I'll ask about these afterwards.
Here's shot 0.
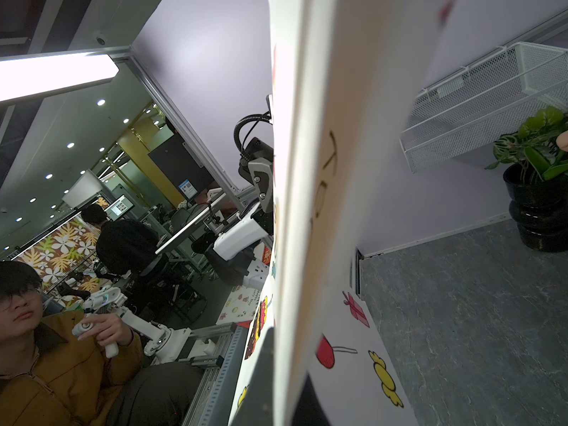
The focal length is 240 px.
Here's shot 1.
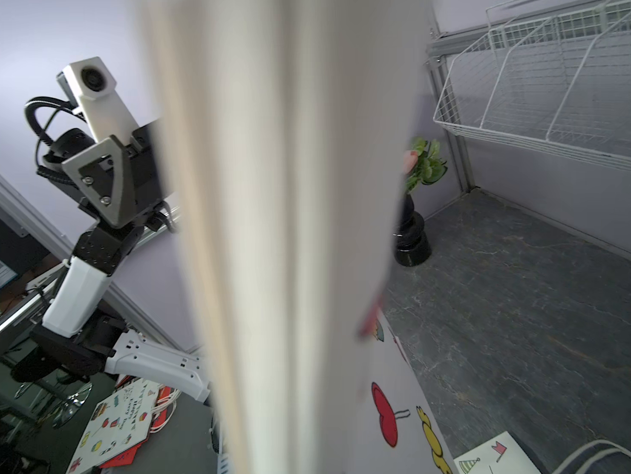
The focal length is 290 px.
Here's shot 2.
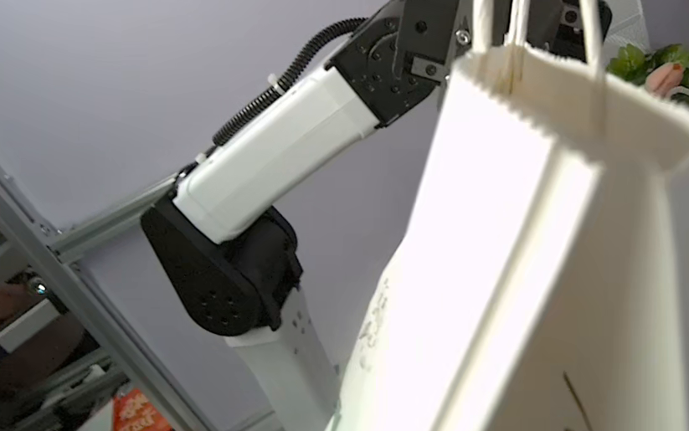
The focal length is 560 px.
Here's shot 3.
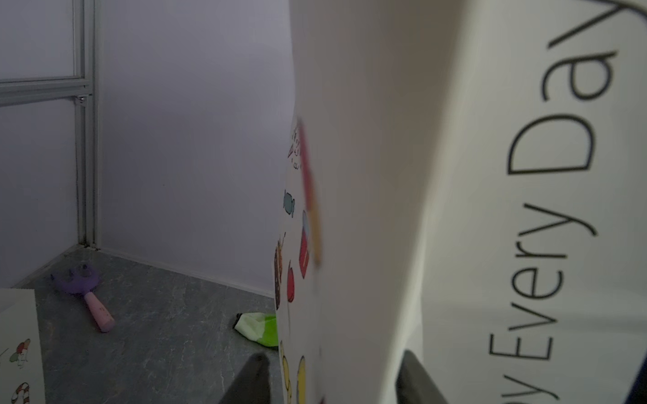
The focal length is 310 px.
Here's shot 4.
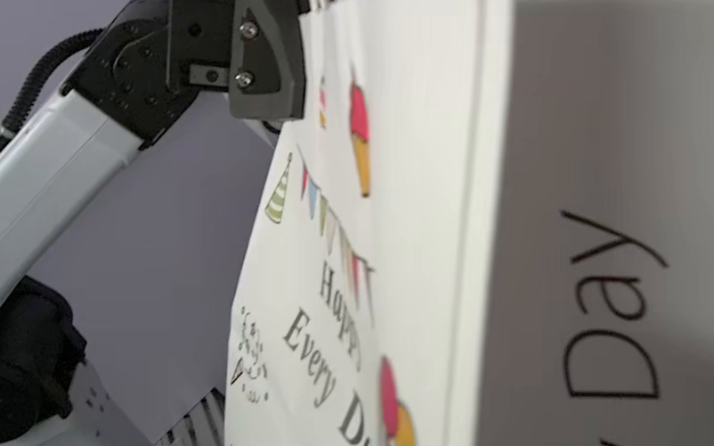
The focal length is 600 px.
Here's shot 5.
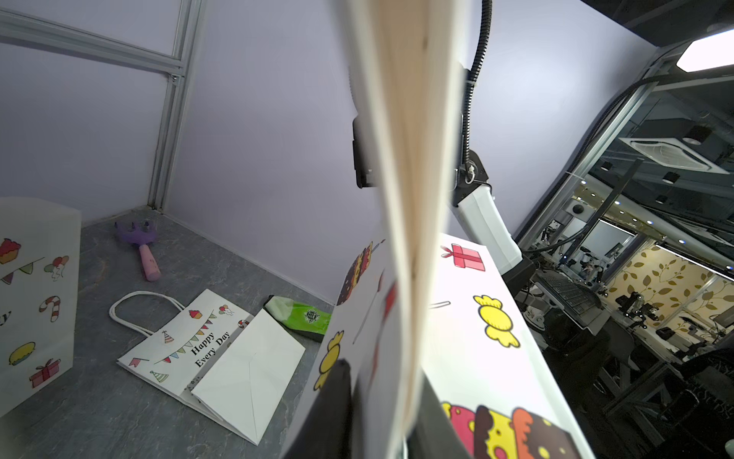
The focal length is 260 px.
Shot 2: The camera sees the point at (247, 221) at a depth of 16.7 inches.
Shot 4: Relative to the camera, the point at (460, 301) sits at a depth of 3.0 inches.
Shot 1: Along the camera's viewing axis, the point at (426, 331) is 23.8 inches out.
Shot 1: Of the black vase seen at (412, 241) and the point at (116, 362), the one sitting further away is the black vase seen at (412, 241).
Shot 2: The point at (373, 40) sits 12.7 inches from the camera.
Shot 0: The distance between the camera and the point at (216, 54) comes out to 25.6 inches.
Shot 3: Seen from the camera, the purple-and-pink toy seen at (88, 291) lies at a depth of 26.6 inches.
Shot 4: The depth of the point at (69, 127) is 13.5 inches.
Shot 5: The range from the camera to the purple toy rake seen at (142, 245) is 24.3 inches.
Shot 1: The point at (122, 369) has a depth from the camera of 18.0 inches.
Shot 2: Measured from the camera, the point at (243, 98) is 32.0 inches away.
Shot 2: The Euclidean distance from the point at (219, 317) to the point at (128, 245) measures 18.0 inches.
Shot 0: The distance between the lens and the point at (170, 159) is 36.1 inches.
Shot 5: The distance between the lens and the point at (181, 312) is 21.7 inches.
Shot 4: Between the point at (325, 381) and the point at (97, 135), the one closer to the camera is the point at (325, 381).
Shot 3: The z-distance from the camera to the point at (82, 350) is 22.8 inches.
